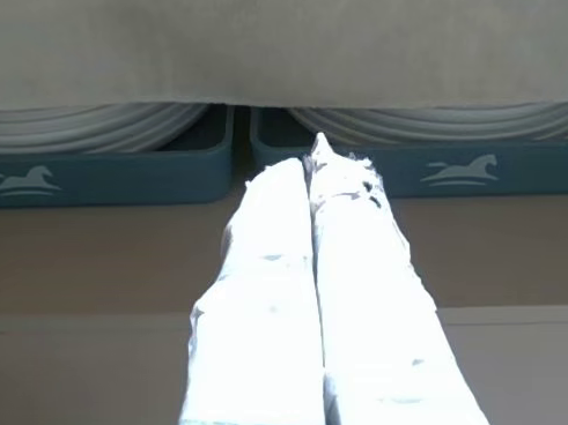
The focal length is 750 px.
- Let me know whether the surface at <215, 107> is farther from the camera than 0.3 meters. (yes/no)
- yes
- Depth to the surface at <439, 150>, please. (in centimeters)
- about 42.1 centimeters
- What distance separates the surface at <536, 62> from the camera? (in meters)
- about 0.386 meters
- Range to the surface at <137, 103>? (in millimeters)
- about 406 millimeters
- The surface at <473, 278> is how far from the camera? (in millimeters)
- about 400 millimeters
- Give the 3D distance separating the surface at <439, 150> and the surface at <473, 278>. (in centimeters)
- about 7.5 centimeters
